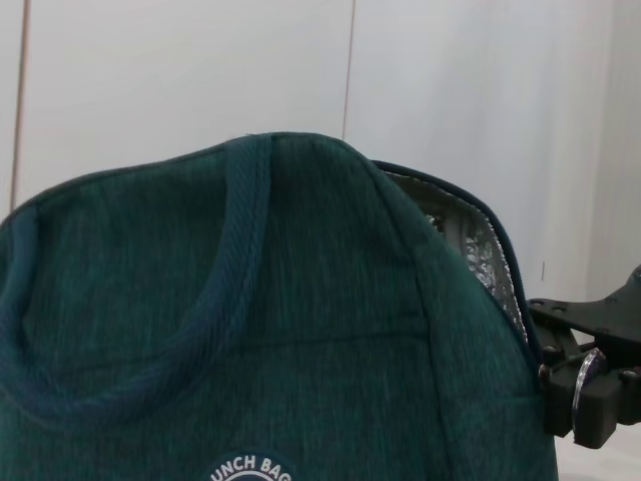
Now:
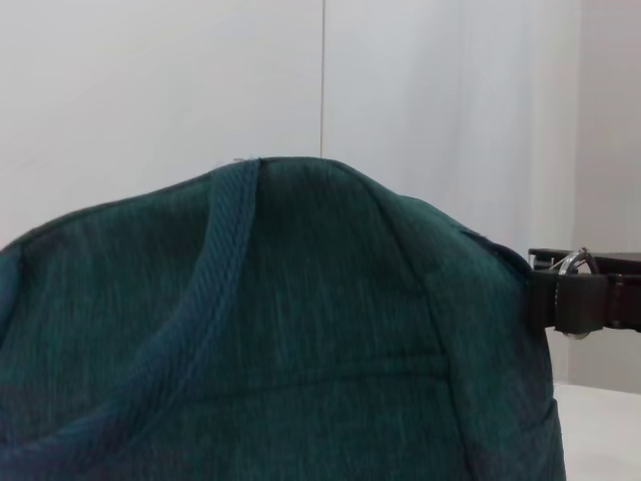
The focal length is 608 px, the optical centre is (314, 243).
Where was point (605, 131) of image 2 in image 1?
[627, 149]
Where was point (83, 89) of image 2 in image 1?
[123, 79]
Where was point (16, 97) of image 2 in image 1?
[62, 83]
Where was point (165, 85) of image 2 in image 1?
[198, 79]
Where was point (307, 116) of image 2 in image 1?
[330, 116]
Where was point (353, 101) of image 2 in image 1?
[374, 105]
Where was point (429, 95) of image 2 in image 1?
[450, 103]
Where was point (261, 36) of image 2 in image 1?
[291, 38]
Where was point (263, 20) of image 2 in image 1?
[293, 23]
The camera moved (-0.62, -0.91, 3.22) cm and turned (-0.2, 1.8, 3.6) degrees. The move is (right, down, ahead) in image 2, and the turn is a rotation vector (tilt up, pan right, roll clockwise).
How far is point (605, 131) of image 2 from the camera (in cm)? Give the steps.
Same point in image 1: (627, 149)
Lens distortion: small
Corrected for the turn = (627, 149) rotated by (0.2, -1.8, -3.6) degrees = (597, 130)
Parallax in x = 597 − 605 = -8 px, too small to triangulate
Depth ≈ 150.3 cm
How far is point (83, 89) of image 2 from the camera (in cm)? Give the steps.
Same point in image 1: (123, 79)
Lens distortion: small
Corrected for the turn = (123, 79) rotated by (0.2, -1.8, -3.6) degrees = (91, 88)
Parallax in x = 91 − 83 = 8 px, too small to triangulate
Depth ≈ 45.0 cm
